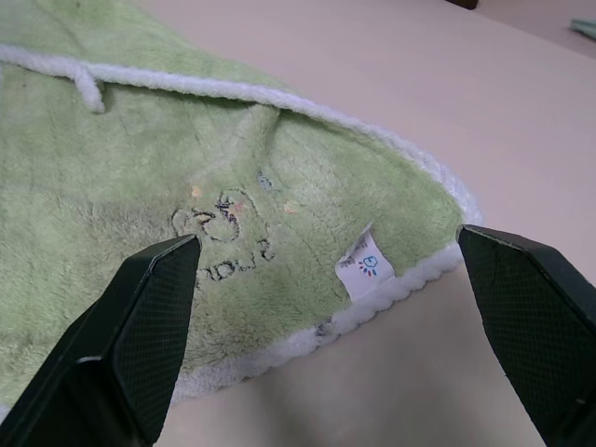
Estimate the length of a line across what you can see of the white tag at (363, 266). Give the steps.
Actual size ≈ 2.1 cm
Opposite edges: (352, 245), (376, 288)
Size in the image = √((376 − 352)² + (288 − 245)²) = 49 px
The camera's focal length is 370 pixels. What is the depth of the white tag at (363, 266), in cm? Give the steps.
Depth = focal length × actual size / size in the image = 370 × 2.1 / 49 = 15.9 cm
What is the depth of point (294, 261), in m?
0.153
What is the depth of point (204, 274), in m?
0.146
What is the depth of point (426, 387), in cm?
12.1
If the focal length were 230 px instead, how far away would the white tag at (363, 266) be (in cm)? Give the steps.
Depth = focal length × actual size / size in the image = 230 × 2.1 / 49 = 9.9 cm
